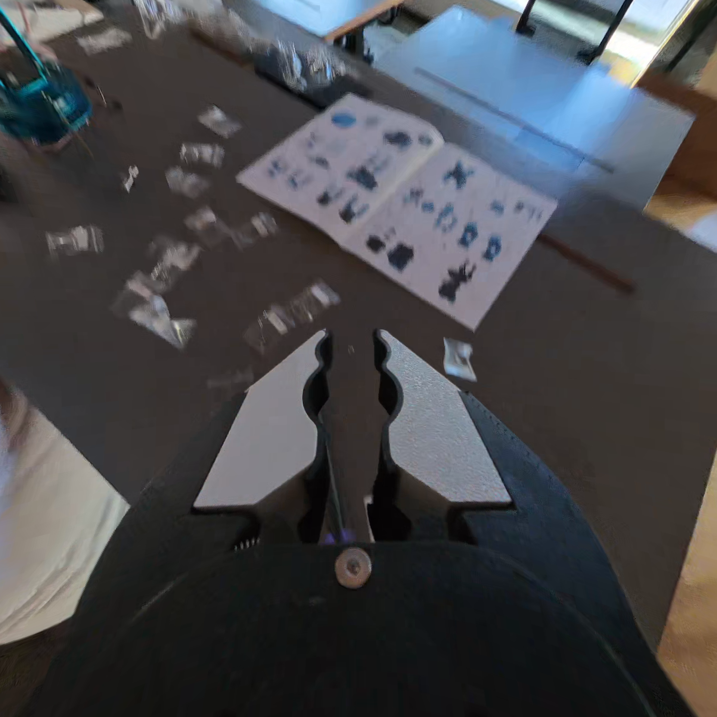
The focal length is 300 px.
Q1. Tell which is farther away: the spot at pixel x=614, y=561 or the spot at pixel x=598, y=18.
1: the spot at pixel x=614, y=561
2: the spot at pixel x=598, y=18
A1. 2: the spot at pixel x=598, y=18

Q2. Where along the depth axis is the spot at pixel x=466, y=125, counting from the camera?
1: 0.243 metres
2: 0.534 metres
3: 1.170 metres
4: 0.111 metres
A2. 2: 0.534 metres

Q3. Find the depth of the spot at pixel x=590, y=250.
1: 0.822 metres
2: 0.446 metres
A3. 2: 0.446 metres

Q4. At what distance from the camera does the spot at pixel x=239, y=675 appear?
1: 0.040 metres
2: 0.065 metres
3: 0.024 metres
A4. 1: 0.040 metres

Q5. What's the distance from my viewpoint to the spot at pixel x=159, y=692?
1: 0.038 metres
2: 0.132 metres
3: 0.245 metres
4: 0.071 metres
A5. 1: 0.038 metres

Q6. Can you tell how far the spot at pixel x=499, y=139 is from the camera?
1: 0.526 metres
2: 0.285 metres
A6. 1: 0.526 metres

